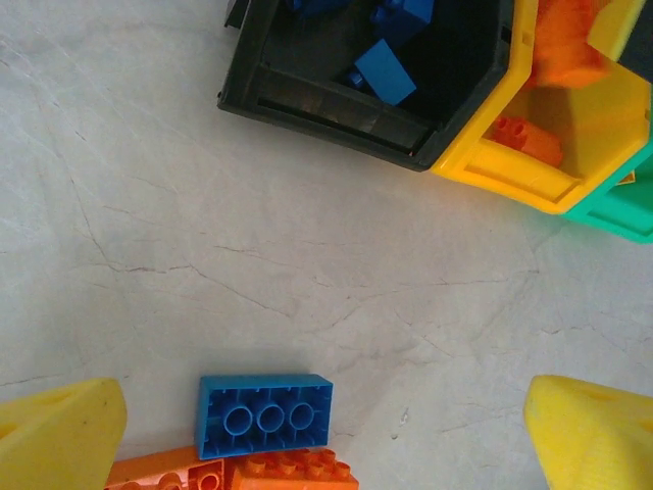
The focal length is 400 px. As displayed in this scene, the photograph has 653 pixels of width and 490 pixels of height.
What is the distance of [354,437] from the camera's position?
23.8 cm

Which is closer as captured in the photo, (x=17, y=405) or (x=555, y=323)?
(x=17, y=405)

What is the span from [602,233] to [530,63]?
236 mm

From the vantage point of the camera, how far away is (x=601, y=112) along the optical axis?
25.8cm

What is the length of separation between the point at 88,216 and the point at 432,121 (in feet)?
0.572

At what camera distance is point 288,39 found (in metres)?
0.220

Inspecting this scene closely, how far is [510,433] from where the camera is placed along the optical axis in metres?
0.298

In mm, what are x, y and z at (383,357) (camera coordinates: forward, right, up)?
(248, 39, -69)

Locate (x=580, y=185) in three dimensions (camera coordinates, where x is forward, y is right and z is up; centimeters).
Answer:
(25.9, 16.9, 4.0)

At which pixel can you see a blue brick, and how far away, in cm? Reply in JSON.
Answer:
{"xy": [266, 413], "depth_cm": 19.5}

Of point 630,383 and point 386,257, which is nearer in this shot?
point 386,257

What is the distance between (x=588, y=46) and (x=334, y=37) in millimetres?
143

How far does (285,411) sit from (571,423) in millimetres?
144

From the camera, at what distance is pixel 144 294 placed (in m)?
0.189

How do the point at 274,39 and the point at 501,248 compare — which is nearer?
the point at 274,39

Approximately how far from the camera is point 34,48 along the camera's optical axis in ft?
0.560

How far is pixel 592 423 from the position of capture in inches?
2.83

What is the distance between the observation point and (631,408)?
0.072 m
